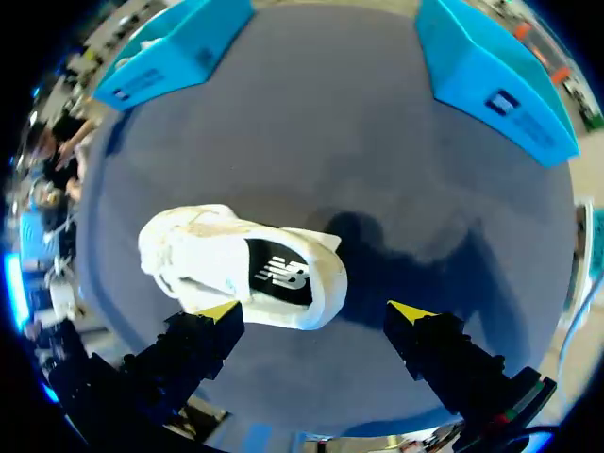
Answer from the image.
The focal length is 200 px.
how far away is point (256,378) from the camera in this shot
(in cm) 24.6 cm
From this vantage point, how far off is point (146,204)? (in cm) 26.1 cm
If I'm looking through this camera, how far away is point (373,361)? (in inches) 9.2 in
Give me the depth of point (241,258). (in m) 0.155 m
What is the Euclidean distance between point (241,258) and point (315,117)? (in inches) 8.1 in
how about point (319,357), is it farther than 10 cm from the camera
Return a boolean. true
